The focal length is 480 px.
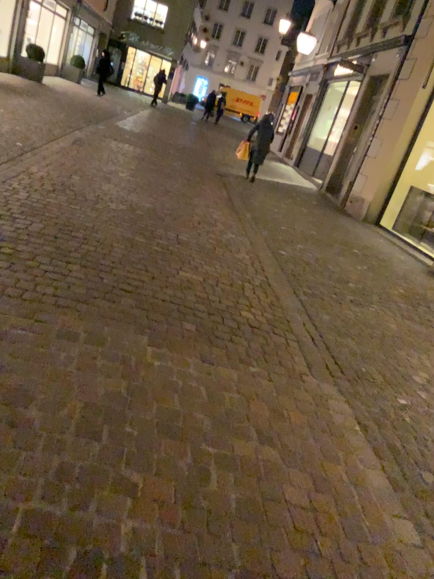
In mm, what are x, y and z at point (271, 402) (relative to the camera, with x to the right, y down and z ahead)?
(284, 618, 2502)

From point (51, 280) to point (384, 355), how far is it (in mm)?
2434

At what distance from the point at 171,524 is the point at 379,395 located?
1831 millimetres

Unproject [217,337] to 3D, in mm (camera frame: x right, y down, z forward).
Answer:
(4, 335, 3008)

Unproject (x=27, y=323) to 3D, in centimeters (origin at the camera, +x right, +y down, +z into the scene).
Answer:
(-94, 20, 240)

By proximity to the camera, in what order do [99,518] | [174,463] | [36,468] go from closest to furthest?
1. [99,518]
2. [36,468]
3. [174,463]

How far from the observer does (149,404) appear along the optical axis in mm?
2123

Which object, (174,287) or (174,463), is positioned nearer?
(174,463)

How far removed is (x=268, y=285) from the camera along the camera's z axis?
4332 millimetres

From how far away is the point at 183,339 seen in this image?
2.81m

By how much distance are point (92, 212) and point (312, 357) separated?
2.44 m

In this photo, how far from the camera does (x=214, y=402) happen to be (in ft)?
7.60

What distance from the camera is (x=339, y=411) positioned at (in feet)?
8.74

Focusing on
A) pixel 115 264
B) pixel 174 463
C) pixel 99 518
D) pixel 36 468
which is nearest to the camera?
pixel 99 518

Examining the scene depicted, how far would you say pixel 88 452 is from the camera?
68.7 inches

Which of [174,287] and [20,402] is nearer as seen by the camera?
[20,402]

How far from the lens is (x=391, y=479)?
2.24m

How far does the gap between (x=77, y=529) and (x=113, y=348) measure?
1.08 meters

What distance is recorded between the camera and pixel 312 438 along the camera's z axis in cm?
233

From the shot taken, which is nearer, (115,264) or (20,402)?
(20,402)

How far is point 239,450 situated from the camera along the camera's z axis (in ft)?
6.74

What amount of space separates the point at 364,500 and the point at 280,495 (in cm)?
41

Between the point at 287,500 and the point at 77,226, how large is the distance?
2.86 metres
